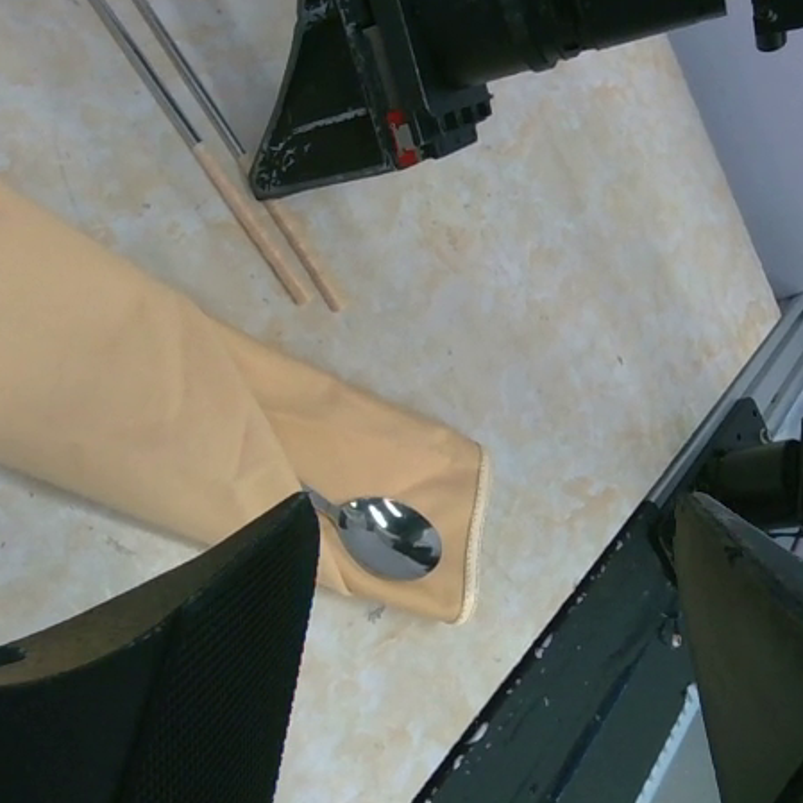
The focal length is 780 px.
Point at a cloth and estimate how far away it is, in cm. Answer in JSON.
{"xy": [45, 355], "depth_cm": 24.5}
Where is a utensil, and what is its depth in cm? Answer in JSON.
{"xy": [392, 539], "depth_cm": 33.1}
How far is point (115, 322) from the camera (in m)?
0.264
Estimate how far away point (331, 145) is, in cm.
31.9
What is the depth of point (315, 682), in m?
0.323
